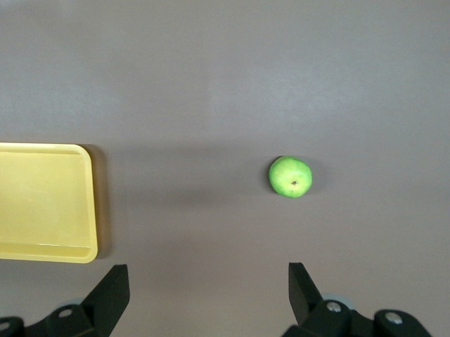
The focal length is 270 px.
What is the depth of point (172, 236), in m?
0.601
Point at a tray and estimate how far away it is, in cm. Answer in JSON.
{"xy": [47, 210], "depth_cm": 60.7}
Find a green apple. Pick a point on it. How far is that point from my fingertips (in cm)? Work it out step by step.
Where the fingertips would meet: at (208, 268), depth ≈ 16.4 cm
Green apple: at (290, 175), depth ≈ 48.8 cm
Ahead = object depth − fingertip depth = 48.8 − 16.4 = 32.4 cm
Right of the fingertips ≈ 12.4 cm
Down from the fingertips ≈ -5.0 cm
Straight-line distance = √(ahead² + right² + down²) = √(32.4² + 12.4² + (-5.0)²) = 35.1 cm
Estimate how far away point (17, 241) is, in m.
0.629
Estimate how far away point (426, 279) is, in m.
0.573
